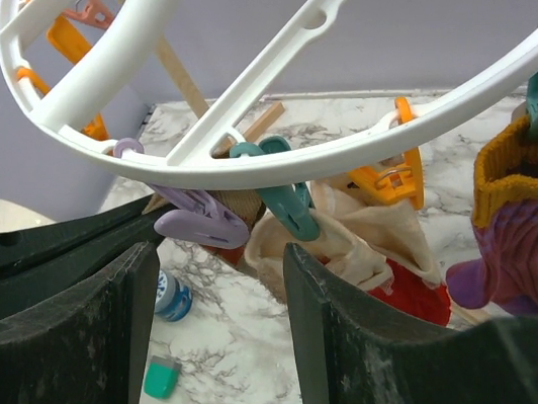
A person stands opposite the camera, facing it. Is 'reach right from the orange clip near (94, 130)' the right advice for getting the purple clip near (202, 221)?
No.
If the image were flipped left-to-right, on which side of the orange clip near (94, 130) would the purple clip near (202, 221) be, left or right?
Left.
